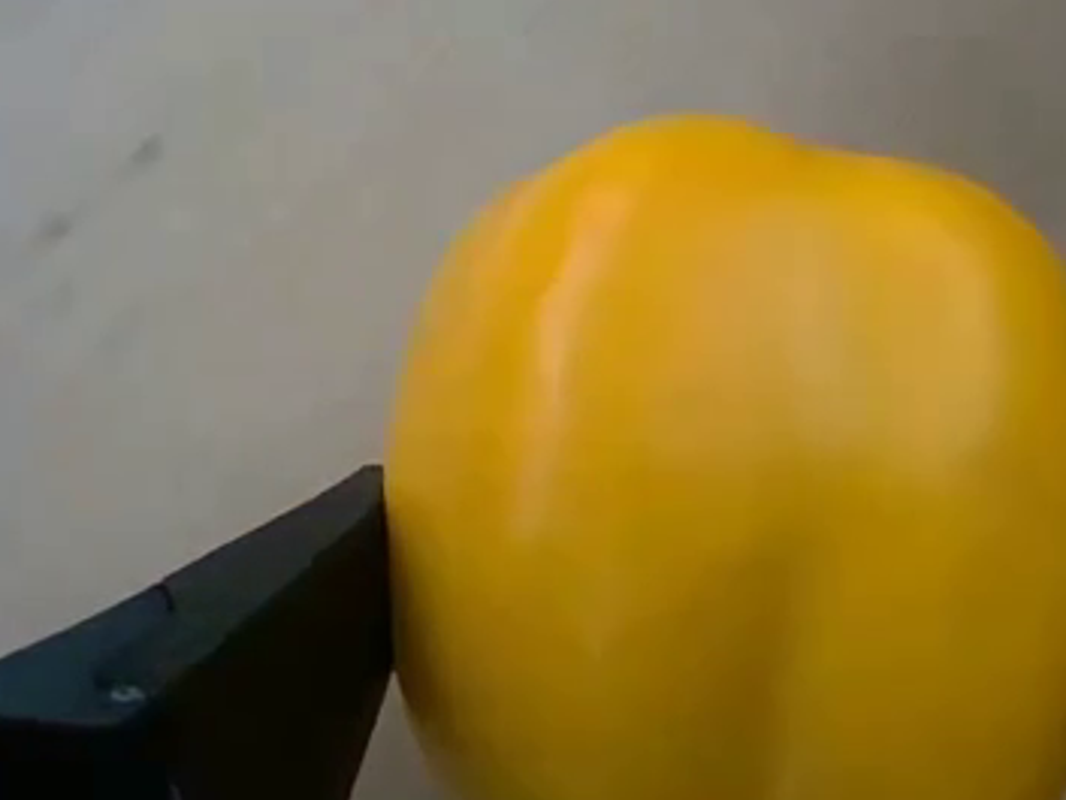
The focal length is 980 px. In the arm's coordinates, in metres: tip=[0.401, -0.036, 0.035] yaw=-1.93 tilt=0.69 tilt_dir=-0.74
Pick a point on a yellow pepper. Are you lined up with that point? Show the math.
Yellow pepper: at (753, 505)
Where the gripper would land if lowered straight down: (699, 519)
Offset right in the picture ≈ -0.008 m, ignoring height (the point only appears right of the landing spot because of the viewpoint)
Offset up in the picture ≈ -0.002 m
Picture right, in the arm's axes = (cos(yaw), sin(yaw)) = (cos(-1.93), sin(-1.93)) = (-0.352, -0.936)
Picture up, in the arm's axes = (-sin(yaw), cos(yaw)) = (0.936, -0.352)
Move = offset right × picture right + offset up × picture up = -0.008 × (-0.352, -0.936) + (-0.002) × (0.936, -0.352) = (0.001, 0.008) m
Target = tip + move = (0.401, -0.036) + (0.001, 0.008) = (0.402, -0.028) m
Length of the move = √(0.001² + 0.008²) = 0.008 m
Lined up (within 0.02 m)? 0.008 < 0.02, so yes
